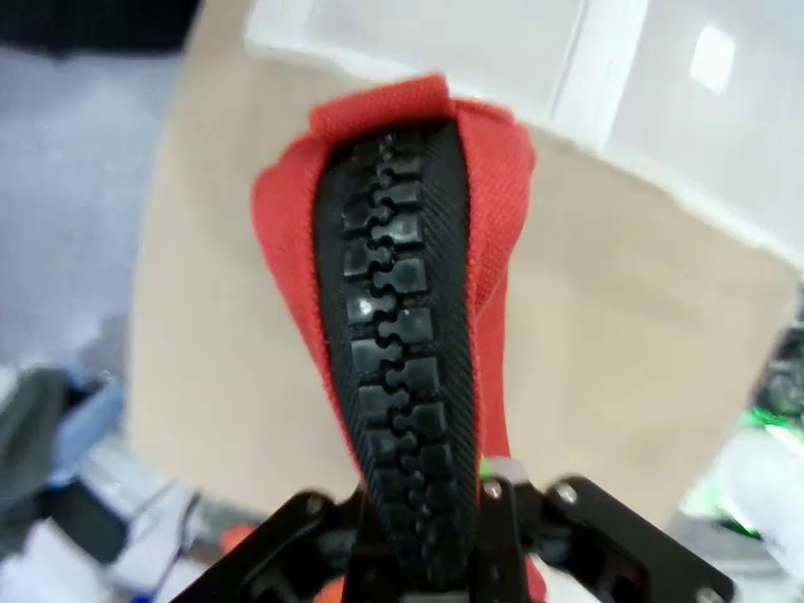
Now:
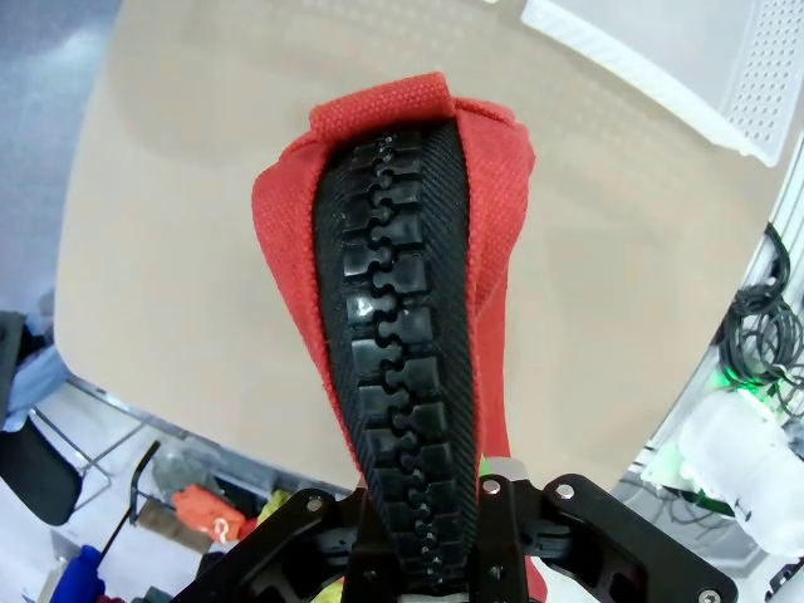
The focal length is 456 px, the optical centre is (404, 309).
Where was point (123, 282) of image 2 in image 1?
[202, 393]
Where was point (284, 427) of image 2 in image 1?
hidden
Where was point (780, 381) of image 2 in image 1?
[802, 415]
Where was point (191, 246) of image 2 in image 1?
[269, 363]
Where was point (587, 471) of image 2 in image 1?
hidden
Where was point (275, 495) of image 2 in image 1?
hidden
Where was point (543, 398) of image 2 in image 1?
[597, 470]
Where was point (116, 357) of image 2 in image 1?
[197, 457]
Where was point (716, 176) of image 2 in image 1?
[753, 259]
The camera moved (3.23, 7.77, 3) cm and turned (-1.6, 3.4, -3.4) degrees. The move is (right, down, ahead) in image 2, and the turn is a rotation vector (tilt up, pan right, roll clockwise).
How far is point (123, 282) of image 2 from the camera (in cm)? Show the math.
Match in image 1: (202, 393)
Lens distortion: too large to triangulate
Estimated depth: about 34.2 cm
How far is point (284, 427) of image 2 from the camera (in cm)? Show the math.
Match in image 1: hidden, so can't triangulate
Estimated depth: about 39.3 cm
